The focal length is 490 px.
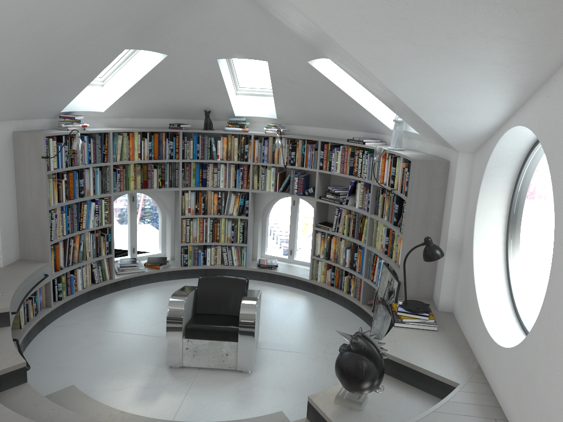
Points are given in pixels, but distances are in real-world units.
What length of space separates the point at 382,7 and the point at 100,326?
451 cm

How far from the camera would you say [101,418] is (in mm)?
3588

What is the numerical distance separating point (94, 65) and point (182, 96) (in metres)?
1.49

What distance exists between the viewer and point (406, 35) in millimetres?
2481

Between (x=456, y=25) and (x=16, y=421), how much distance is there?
11.1ft

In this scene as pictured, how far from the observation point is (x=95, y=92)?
575 cm

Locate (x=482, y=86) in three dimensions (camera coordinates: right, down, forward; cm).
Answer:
(122, -67, 295)

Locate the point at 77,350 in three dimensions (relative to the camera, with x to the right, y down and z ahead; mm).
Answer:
(-2007, 1518, 4803)

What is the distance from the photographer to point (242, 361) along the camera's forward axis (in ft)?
14.8

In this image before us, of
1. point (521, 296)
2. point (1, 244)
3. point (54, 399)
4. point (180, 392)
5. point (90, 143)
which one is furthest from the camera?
point (521, 296)

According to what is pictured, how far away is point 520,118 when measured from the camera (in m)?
3.17

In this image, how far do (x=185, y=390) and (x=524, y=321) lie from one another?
2.81m

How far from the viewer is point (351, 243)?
19.6 ft

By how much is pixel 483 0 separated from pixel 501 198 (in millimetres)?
2203

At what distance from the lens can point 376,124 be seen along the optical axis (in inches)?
222

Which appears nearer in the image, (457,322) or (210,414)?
(210,414)

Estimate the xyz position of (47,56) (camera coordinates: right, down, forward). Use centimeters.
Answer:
(-187, -112, 389)

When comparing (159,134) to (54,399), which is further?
(159,134)

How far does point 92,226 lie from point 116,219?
733 inches

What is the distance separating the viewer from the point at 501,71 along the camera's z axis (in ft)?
9.01

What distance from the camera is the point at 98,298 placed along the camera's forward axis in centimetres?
598

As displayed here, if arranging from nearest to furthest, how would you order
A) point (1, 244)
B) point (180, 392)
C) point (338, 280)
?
point (180, 392), point (1, 244), point (338, 280)

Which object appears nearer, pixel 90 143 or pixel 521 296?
pixel 90 143
